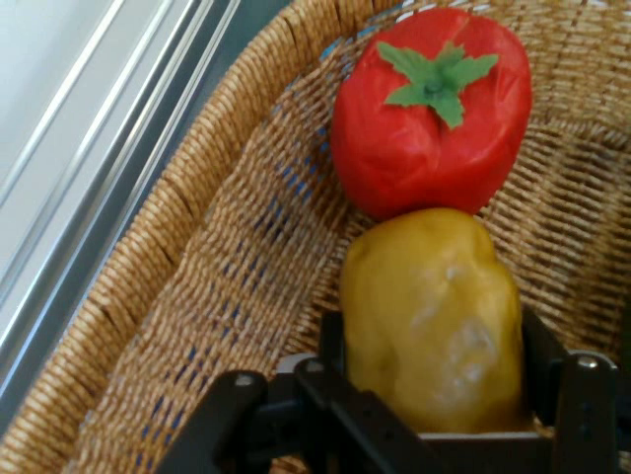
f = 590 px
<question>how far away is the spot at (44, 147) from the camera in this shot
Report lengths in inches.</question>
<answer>13.1 in</answer>
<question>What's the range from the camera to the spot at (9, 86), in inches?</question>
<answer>13.9 in</answer>
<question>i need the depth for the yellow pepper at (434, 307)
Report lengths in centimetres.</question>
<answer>15.3 cm</answer>
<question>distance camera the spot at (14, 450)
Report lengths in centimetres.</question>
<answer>16.2 cm</answer>
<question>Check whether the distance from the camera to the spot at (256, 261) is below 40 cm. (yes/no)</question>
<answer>yes</answer>
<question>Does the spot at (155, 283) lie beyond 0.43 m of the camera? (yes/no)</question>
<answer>no</answer>
